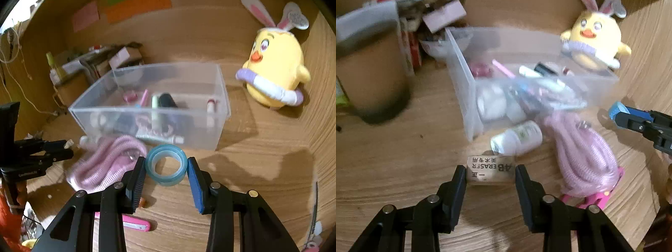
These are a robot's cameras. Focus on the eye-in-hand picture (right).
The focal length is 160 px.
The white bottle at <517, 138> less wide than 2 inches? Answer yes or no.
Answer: Yes
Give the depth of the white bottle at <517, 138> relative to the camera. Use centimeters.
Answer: ~14.9 centimeters
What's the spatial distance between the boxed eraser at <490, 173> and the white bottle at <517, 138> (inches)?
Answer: ~1.8 inches
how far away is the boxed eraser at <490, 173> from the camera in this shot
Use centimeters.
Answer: ~12.1 centimeters
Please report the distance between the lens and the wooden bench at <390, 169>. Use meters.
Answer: ~0.139 meters
